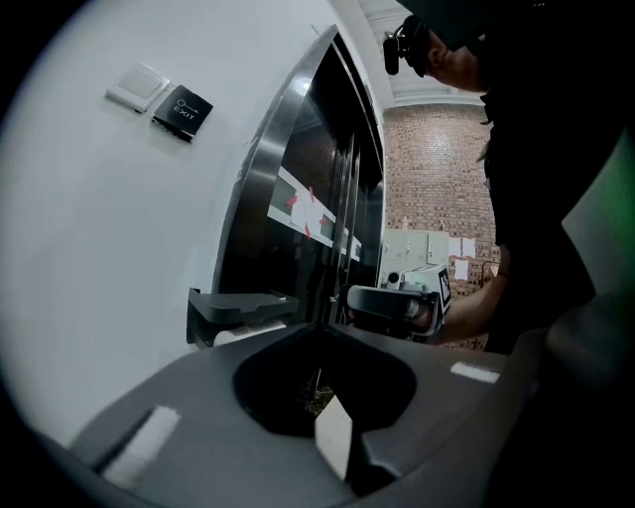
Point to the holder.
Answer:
(241, 305)

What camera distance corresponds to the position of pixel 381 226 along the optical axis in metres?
1.203

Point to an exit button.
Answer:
(183, 110)

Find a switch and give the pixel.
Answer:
[137, 87]
